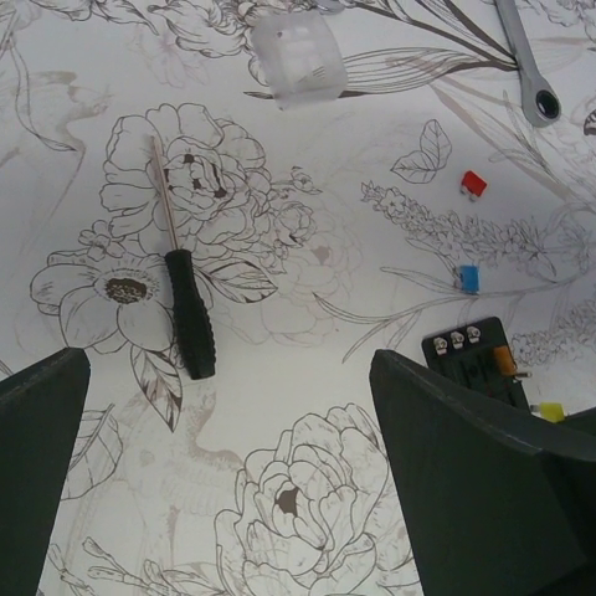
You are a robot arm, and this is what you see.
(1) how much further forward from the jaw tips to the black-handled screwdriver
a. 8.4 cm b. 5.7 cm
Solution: a
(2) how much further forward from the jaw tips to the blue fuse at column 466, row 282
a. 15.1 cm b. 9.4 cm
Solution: a
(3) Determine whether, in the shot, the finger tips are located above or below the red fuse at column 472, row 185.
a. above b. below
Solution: b
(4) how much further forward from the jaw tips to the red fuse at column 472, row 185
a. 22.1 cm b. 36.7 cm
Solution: a
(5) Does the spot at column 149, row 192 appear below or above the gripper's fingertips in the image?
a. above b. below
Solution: a
